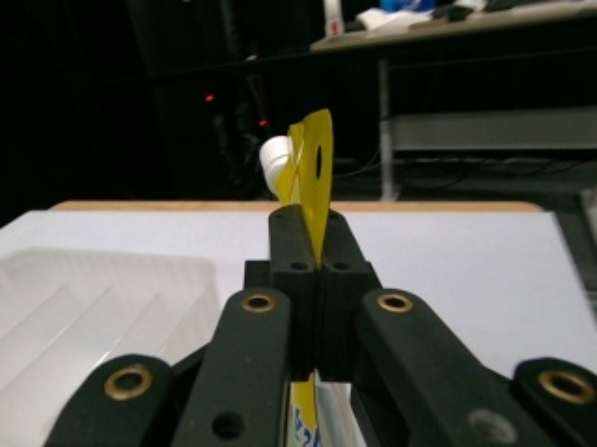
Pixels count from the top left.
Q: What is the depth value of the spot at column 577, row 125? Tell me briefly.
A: In this image, the depth of the spot at column 577, row 125 is roughly 149.4 centimetres.
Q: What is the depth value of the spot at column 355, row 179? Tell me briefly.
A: In this image, the depth of the spot at column 355, row 179 is roughly 210.9 centimetres.
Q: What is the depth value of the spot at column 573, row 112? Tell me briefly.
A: In this image, the depth of the spot at column 573, row 112 is roughly 147.9 centimetres.
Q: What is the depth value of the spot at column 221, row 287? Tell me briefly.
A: In this image, the depth of the spot at column 221, row 287 is roughly 41.5 centimetres.
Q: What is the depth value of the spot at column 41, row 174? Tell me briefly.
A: In this image, the depth of the spot at column 41, row 174 is roughly 139.4 centimetres.
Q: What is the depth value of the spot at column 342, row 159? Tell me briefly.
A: In this image, the depth of the spot at column 342, row 159 is roughly 216.3 centimetres.
